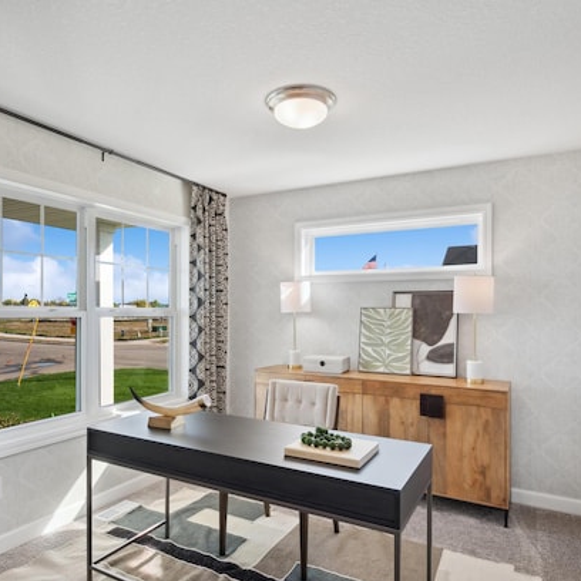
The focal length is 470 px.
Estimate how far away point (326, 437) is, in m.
1.939
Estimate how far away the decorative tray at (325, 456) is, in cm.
185.4
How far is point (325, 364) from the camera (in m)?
3.752
